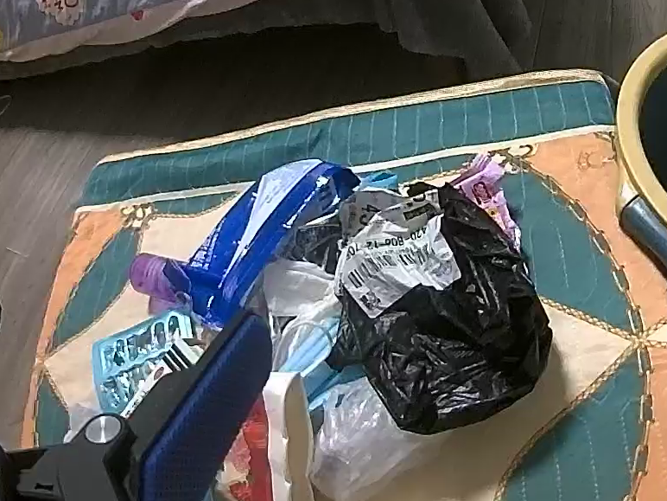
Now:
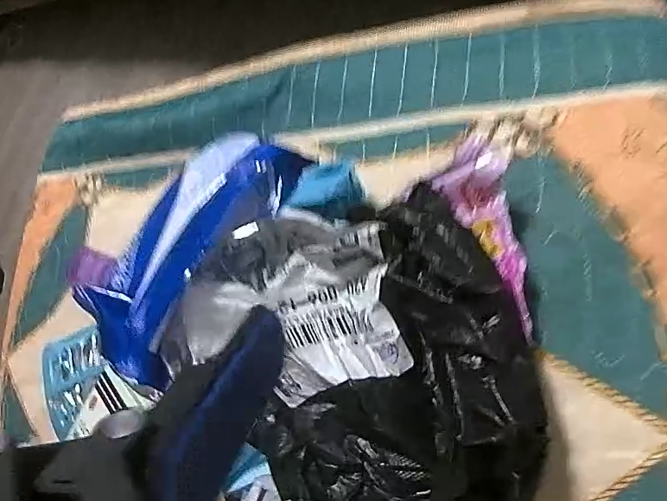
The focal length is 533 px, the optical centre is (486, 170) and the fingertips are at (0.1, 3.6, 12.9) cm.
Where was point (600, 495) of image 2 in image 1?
[588, 387]
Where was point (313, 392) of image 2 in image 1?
[389, 304]
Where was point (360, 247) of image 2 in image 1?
[425, 202]
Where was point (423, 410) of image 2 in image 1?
[469, 307]
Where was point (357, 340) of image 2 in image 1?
[419, 267]
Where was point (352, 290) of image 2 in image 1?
[414, 236]
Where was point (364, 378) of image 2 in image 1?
[428, 286]
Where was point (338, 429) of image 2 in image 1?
[406, 329]
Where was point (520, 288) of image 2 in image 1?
[519, 249]
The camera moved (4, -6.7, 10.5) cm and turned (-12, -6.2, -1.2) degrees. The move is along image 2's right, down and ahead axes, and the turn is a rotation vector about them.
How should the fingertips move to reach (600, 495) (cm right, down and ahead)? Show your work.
Same point in image 1: (588, 387)
Lens distortion: too large to triangulate
Depth ≈ 18.2 cm
Right of the camera ≈ 4.6 cm
Down from the camera ≈ 13.0 cm
Offset = (right, down, depth) - fingertips = (4.6, 13.0, 18.2) - (0.1, 3.6, 12.9) = (4.5, 9.4, 5.3) cm
If I closed now, would that point be between the fingertips? no
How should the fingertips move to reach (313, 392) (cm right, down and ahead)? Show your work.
Same point in image 1: (389, 304)
Lens distortion: too large to triangulate
Depth ≈ 16.8 cm
Right of the camera ≈ -6.1 cm
Down from the camera ≈ 7.8 cm
Offset = (right, down, depth) - fingertips = (-6.1, 7.8, 16.8) - (0.1, 3.6, 12.9) = (-6.2, 4.2, 3.9) cm
If I closed now, would that point be between the fingertips? no
